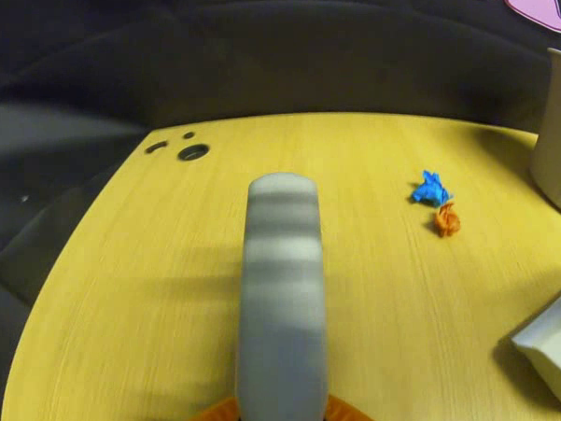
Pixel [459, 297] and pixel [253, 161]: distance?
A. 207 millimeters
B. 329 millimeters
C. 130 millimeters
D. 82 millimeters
B. 329 millimeters
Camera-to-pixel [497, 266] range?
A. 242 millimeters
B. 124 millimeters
A. 242 millimeters
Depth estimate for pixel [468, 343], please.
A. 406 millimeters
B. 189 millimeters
B. 189 millimeters
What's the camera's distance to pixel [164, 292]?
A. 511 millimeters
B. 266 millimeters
B. 266 millimeters
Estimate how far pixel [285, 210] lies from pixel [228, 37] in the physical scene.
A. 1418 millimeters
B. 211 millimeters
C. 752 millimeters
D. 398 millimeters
D. 398 millimeters
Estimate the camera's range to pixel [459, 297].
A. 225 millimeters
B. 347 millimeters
A. 225 millimeters
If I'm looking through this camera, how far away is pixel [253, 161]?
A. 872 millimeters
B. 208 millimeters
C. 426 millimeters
C. 426 millimeters
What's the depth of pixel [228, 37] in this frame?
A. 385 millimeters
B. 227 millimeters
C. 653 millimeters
A. 385 millimeters
